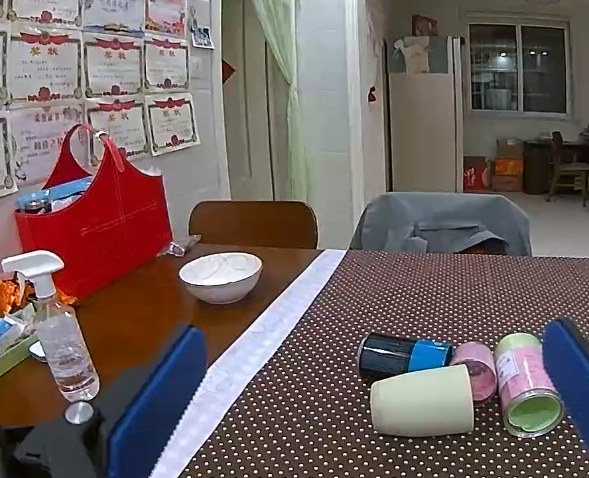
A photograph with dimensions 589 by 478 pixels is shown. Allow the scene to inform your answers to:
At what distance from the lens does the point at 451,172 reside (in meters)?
3.818

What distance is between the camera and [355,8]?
229.7 centimetres

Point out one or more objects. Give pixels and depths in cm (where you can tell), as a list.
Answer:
- small pink cup (474, 366): 41.6 cm
- red bag (101, 214): 89.4 cm
- black-and-blue cup (403, 355): 47.2 cm
- pale green cup (423, 401): 38.1 cm
- white bowl (221, 275)
- spray bottle (58, 335): 49.6 cm

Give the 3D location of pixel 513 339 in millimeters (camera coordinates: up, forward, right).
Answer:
(-132, 448, 267)

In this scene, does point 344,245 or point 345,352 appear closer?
point 345,352

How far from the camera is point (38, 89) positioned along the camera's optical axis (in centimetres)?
87.4

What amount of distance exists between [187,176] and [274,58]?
4.124 ft

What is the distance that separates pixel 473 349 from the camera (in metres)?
0.448

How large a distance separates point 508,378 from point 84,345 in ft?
1.827

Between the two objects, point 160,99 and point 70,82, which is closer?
point 70,82

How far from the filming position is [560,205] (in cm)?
370.6

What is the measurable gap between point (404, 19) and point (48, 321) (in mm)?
4792

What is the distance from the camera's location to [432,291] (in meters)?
0.741

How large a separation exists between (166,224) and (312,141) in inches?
64.73

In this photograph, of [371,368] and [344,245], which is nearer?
[371,368]

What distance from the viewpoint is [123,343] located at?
660 millimetres

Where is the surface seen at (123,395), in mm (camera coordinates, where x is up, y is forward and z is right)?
(-36, 85, -41)

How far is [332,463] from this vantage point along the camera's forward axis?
0.387m
